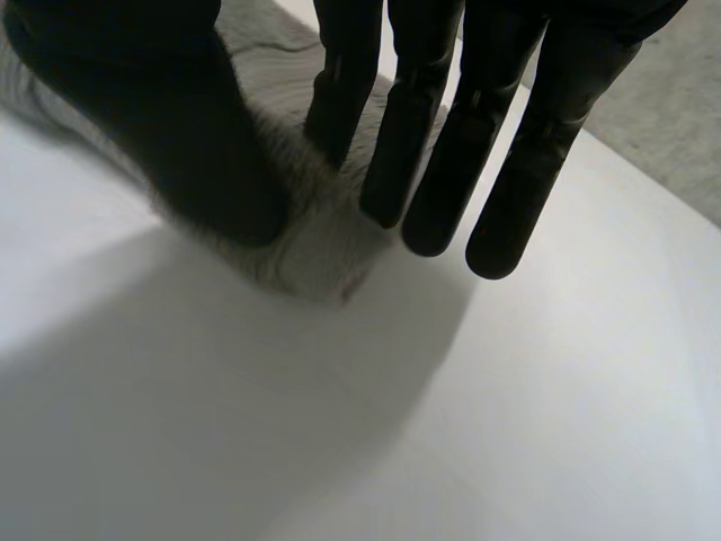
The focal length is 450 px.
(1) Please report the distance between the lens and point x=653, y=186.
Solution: 19.7 in
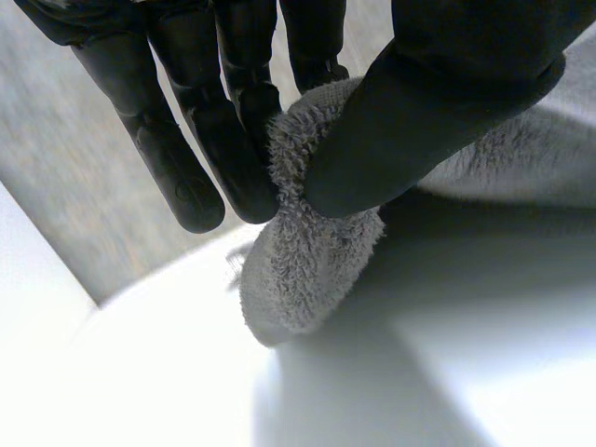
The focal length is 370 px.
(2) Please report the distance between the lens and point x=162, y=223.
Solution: 23.7 in
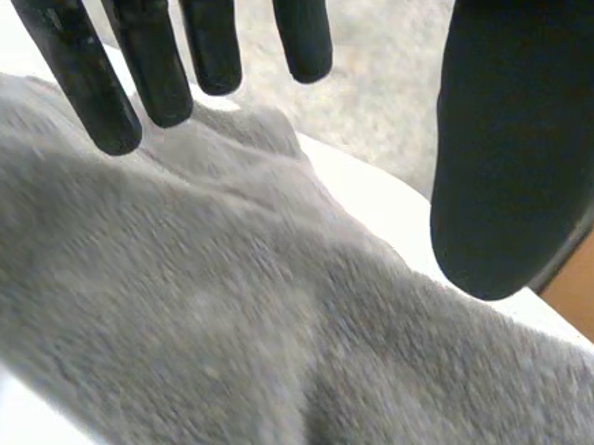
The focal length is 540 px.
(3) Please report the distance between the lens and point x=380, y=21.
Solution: 30.2 in
